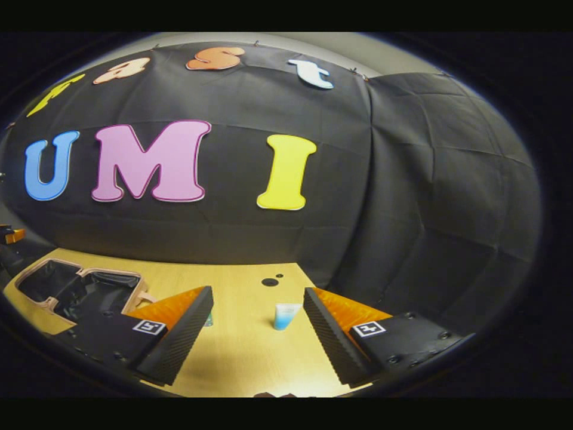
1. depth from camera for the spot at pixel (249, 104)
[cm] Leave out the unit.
42.3
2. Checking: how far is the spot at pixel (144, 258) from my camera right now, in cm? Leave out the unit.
47.9
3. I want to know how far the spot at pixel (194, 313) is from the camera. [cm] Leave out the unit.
8.5
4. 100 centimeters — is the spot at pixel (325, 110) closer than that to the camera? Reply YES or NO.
YES
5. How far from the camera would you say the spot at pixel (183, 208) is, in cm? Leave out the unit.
46.7
